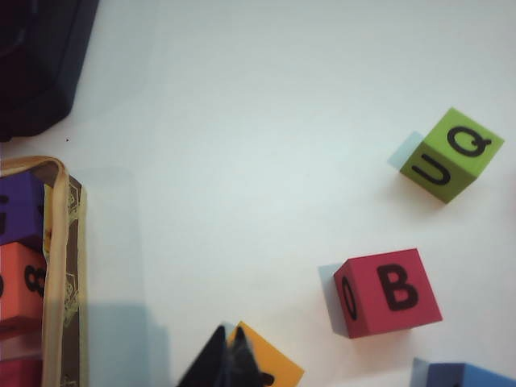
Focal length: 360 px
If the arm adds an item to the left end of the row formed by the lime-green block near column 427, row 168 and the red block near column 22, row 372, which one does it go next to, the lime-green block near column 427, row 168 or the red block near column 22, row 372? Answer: the red block
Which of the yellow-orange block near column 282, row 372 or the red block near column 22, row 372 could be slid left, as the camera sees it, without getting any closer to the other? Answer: the red block
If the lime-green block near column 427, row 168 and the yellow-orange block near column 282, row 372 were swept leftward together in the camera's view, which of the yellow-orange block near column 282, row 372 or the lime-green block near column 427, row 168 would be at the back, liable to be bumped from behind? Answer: the lime-green block
